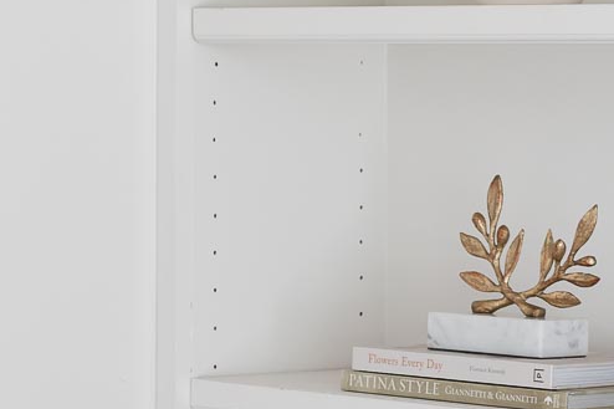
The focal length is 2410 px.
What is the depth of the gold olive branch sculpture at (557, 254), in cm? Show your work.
Endpoints: (496, 175), (496, 316)
True size ≈ 14.0 cm
Size in the image = 316 − 175 = 141 px
Depth = focal length × true size ÷ size in the image = 2410 × 14.0 ÷ 141 = 239.3 cm
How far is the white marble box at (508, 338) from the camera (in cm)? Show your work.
Endpoints: (427, 334), (588, 339)
True size ≈ 15.5 cm
Size in the image = √((588 − 427)² + (339 − 334)²) = 161 px
Depth = focal length × true size ÷ size in the image = 2410 × 15.5 ÷ 161 = 232.0 cm
